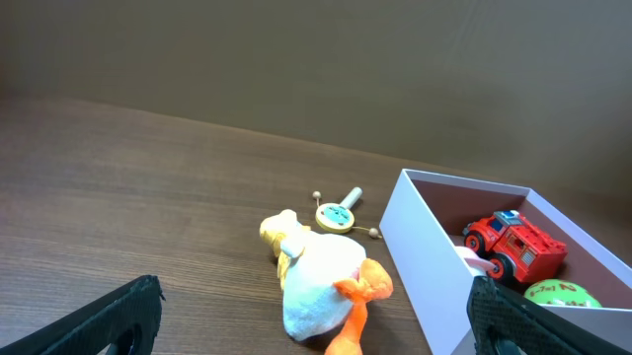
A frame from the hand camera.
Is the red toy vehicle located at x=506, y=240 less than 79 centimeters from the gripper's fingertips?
yep
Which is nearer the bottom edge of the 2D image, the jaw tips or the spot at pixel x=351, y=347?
the spot at pixel x=351, y=347
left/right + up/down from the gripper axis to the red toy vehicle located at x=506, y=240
22.4 centimeters right, 16.0 centimeters down
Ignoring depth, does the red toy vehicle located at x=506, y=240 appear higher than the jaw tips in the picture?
yep
